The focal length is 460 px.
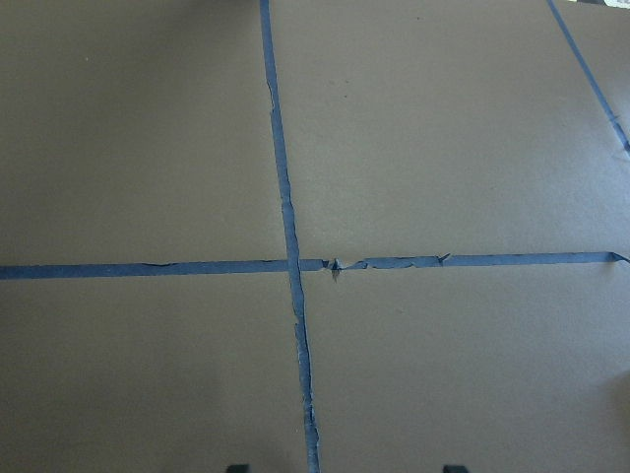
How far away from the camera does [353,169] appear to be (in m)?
0.421

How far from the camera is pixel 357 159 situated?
0.428 m

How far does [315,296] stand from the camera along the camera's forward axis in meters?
0.353

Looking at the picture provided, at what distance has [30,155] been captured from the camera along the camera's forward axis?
1.193 feet

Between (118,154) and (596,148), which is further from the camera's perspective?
(596,148)

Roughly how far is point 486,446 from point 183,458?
0.207 meters

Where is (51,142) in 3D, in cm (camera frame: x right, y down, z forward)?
(-21.5, -7.9, 37.3)

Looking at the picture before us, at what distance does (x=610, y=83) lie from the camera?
0.568 metres

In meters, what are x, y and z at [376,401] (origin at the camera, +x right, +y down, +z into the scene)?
(0.043, 0.115, 0.324)

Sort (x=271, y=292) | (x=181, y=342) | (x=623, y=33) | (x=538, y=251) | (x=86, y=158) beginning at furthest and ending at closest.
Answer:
(x=623, y=33) > (x=538, y=251) > (x=86, y=158) > (x=271, y=292) > (x=181, y=342)

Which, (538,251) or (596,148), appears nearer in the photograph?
(538,251)

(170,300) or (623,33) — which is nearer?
(170,300)

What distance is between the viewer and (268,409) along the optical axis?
0.307m

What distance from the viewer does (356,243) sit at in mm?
383

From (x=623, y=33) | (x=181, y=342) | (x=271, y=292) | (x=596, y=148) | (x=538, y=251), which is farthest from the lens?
(x=623, y=33)

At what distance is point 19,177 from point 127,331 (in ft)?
0.506

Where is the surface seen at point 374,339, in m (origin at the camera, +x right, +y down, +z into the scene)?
(0.045, 0.076, 0.346)

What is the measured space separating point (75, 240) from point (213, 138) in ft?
0.470

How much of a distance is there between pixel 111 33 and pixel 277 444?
40.4 cm

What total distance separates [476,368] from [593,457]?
0.337 feet

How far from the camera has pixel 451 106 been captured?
1.604 feet

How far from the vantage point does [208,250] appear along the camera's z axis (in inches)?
13.94

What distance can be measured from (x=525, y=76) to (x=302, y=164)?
0.315 metres
